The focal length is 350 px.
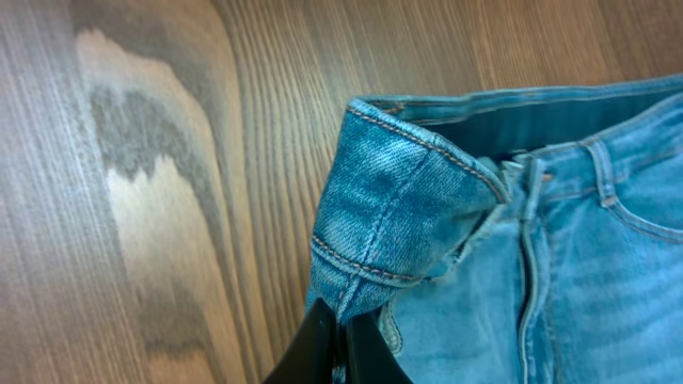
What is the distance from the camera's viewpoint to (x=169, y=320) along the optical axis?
0.738 feet

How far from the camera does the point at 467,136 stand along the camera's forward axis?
0.236m

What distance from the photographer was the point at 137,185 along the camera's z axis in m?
0.227

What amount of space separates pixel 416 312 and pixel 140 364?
0.601 ft

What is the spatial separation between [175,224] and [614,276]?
1.028 feet

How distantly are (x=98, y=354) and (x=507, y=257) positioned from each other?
0.279 m

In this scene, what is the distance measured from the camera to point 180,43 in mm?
235

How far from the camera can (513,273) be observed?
24.3 cm

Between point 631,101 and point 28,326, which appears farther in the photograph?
point 631,101

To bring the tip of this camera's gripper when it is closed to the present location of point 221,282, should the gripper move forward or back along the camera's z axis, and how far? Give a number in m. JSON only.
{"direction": "forward", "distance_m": 0.134}

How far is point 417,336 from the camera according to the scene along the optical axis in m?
0.231

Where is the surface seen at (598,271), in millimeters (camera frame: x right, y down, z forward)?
(187, 58, 251)

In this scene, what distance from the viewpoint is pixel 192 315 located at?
226 millimetres

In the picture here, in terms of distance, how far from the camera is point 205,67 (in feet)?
0.772

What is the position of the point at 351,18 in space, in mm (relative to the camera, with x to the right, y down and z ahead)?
(7, -124, 246)

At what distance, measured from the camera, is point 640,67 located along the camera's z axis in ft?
0.870

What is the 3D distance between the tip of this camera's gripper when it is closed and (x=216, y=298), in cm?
16.0

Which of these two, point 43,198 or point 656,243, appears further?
point 656,243

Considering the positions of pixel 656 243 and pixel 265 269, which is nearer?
pixel 265 269

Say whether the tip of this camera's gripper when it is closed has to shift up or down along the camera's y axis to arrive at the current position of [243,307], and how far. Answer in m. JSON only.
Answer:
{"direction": "down", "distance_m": 0.043}

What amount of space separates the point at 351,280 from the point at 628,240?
0.889 feet

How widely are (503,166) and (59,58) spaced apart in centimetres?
31.0

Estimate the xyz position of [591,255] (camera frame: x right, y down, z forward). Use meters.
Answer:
(0.183, 0.046, 0.251)

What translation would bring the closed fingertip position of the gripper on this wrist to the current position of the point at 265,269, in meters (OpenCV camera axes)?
(-0.050, 0.018, 0.137)

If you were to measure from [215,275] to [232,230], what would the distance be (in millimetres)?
31
